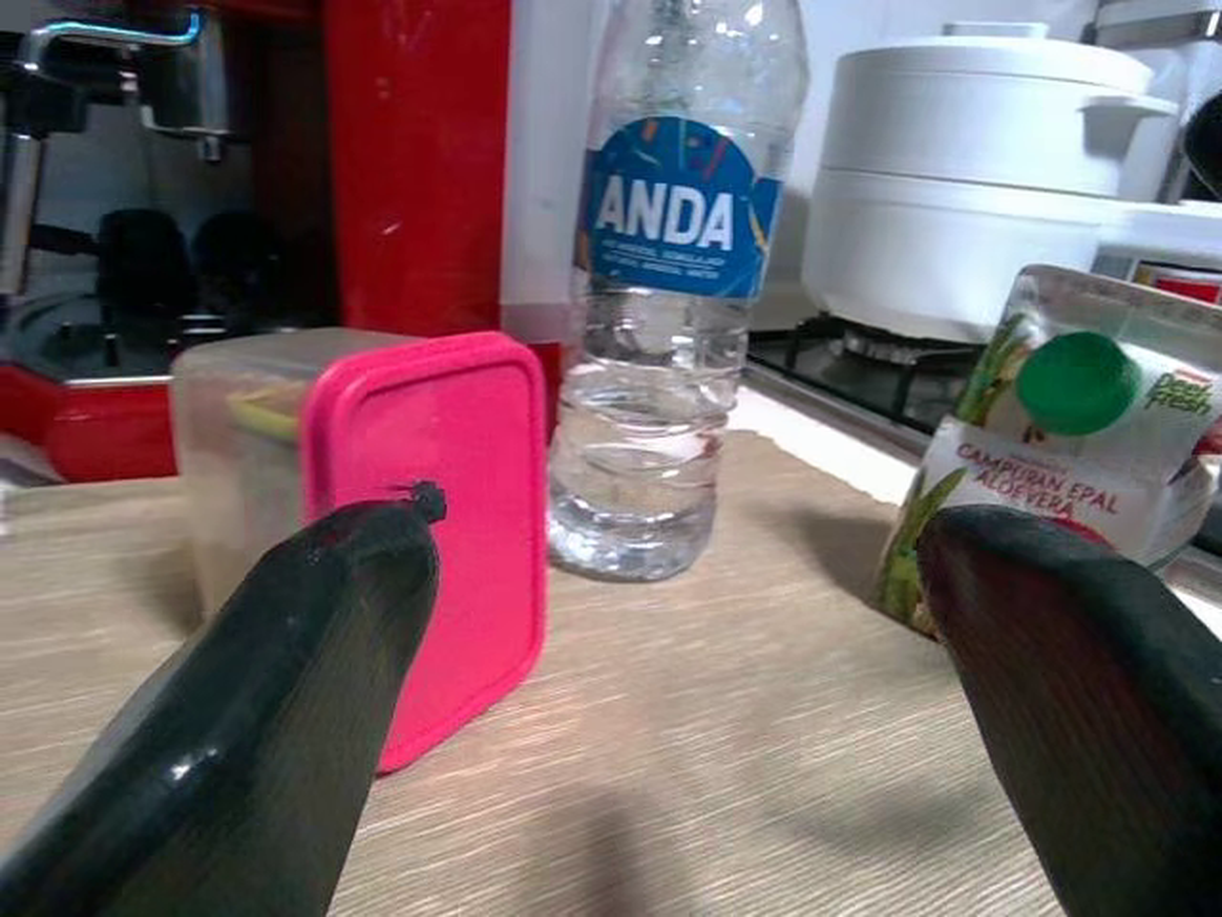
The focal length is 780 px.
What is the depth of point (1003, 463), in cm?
22.0
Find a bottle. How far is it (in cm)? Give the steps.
Pixel: (667, 285)
Edge pixels: (582, 272), (754, 298)
Size in pixels = sqrt((754 - 582)**2 + (298 - 272)**2) = 174 px
True size ~ 5.0 cm
Depth = focal length * true size / size in pixels = 780 * 5.0 / 174 = 22.4 cm
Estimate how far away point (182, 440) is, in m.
0.18
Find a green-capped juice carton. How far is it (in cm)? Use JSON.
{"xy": [1033, 461], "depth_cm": 21.3}
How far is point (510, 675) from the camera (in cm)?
19.7
